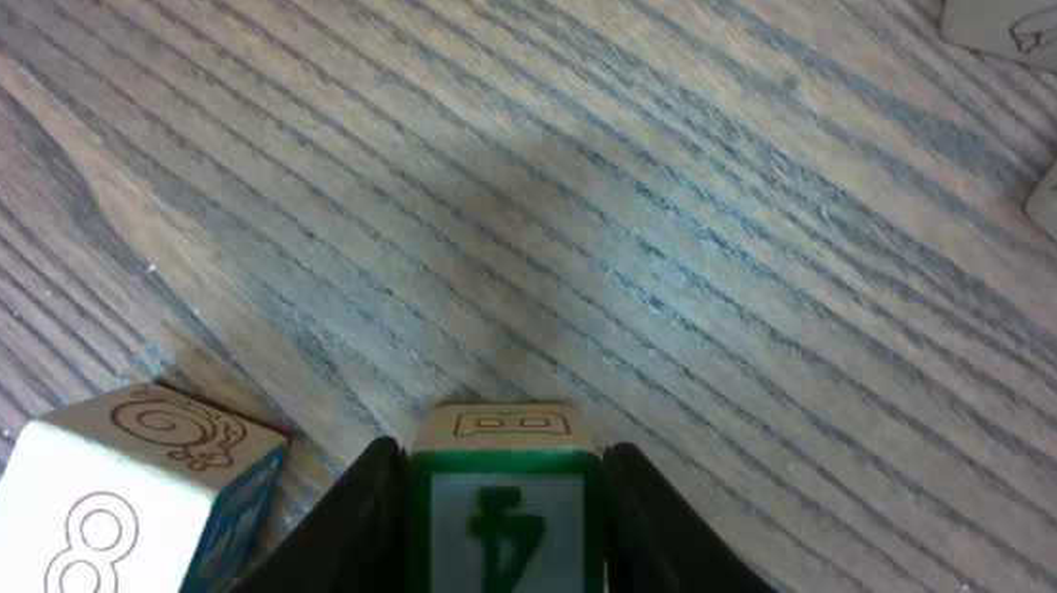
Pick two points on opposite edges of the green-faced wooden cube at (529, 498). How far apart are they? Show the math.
Actual span ≈ 2.6 cm
Edges: (411, 498), (603, 498)
Span in pixels = 603 - 411 = 192 px
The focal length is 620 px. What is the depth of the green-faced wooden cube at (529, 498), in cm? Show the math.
Distance = focal length × actual span / span in pixels = 620 × 2.6 / 192 = 8.4 cm
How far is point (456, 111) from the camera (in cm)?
12.4
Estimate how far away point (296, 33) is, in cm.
12.4
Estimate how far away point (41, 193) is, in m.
0.122
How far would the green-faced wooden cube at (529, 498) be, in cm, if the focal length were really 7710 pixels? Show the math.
Distance = focal length × actual span / span in pixels = 7710 × 2.6 / 192 = 104.4 cm
